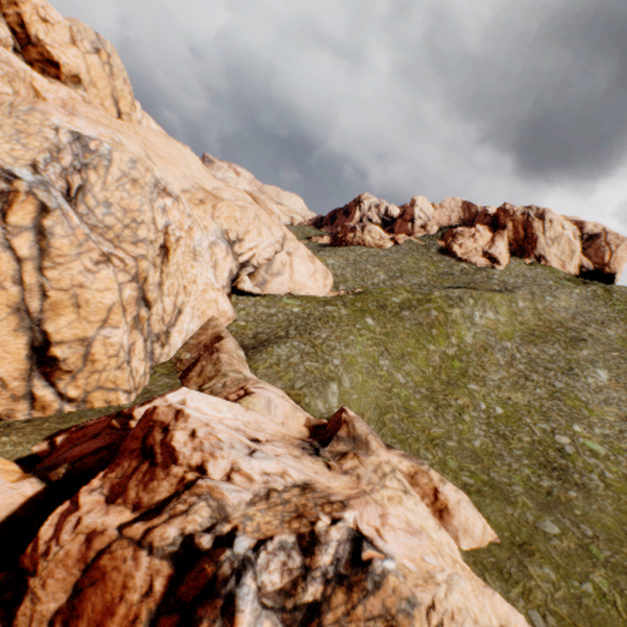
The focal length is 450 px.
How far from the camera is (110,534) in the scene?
45.6 feet

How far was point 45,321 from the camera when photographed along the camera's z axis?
23.9 meters

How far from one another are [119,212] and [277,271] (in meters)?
22.3

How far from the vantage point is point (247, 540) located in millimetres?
12597

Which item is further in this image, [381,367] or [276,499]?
[381,367]

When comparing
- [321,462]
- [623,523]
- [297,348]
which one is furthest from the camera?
[297,348]

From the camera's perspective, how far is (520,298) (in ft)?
206

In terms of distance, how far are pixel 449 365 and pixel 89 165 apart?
3315 cm

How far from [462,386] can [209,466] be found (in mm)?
30797

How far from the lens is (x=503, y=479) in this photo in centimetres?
2901

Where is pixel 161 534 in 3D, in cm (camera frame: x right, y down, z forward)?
(-438, 650, 1330)

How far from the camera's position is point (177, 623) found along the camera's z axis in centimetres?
1136

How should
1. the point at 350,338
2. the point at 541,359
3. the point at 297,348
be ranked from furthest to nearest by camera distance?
the point at 541,359 → the point at 350,338 → the point at 297,348

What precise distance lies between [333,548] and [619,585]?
18.0 meters

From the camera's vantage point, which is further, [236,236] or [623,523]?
[236,236]

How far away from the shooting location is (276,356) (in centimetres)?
3438

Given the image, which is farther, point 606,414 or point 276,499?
point 606,414

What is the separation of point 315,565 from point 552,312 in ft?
207

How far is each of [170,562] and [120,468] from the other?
18.1ft

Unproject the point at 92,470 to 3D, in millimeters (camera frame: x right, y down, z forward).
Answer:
(-8910, 6499, 19084)

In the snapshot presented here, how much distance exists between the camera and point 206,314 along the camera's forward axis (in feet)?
121

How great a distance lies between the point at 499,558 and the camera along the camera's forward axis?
2138 centimetres

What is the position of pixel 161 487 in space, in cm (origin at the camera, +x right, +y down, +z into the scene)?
(-498, 585, 1527)
